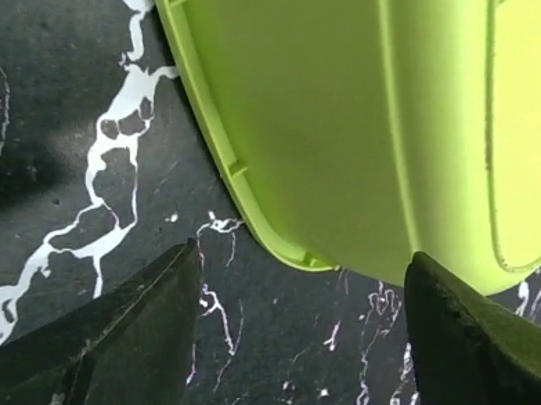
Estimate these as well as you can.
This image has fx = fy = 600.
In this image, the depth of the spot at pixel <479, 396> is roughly 8 centimetres.
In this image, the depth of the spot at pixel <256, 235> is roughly 22 centimetres.
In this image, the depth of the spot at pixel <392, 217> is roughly 17 centimetres.
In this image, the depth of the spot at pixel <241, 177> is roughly 20 centimetres.
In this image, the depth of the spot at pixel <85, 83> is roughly 16 centimetres.
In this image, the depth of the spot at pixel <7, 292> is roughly 17 centimetres.
